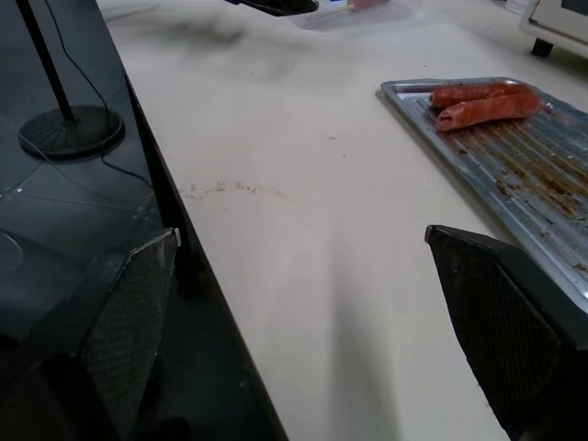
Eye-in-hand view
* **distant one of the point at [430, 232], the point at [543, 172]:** The point at [543, 172].
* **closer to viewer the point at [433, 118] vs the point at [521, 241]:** The point at [521, 241].
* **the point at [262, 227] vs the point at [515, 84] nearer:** The point at [262, 227].
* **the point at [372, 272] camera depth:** 16.5 cm.
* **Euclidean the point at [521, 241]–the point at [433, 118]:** 12.3 cm.
